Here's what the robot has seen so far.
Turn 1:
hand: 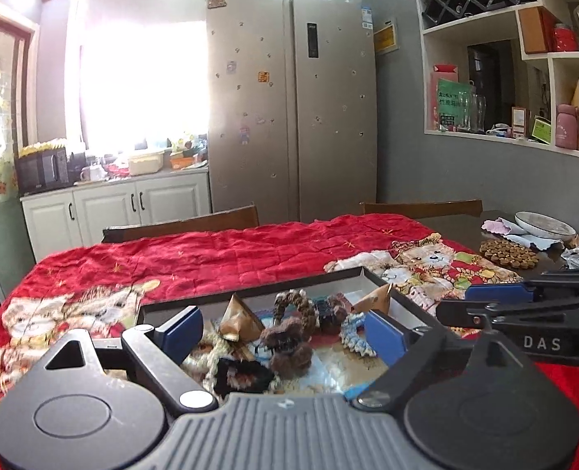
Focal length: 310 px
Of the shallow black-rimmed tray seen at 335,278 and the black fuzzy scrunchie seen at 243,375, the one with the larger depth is the shallow black-rimmed tray.
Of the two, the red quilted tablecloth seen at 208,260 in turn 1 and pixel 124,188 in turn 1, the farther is pixel 124,188 in turn 1.
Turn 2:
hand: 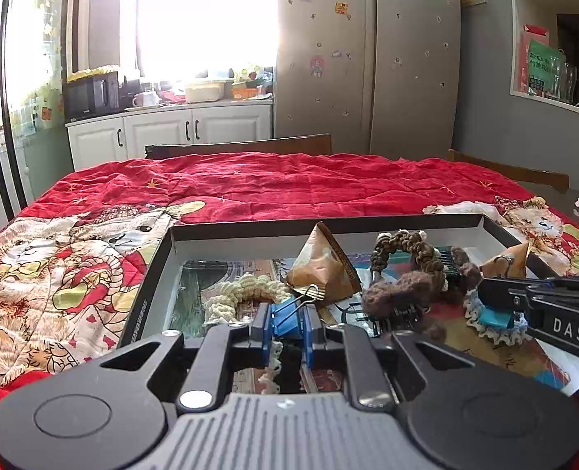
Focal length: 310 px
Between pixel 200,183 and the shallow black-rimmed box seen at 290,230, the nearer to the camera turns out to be the shallow black-rimmed box seen at 290,230.
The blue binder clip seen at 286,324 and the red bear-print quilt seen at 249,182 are 0.3 m apart.
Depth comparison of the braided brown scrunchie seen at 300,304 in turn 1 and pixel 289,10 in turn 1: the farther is pixel 289,10 in turn 1.
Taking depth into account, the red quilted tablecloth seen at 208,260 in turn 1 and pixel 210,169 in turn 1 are 1.0 m apart.
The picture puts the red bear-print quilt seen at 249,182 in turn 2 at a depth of 0.4 m.
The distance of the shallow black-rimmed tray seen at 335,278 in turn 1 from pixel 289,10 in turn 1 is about 1.5 m.
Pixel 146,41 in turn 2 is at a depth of 1.7 m.
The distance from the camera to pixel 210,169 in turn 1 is 1.4 m.
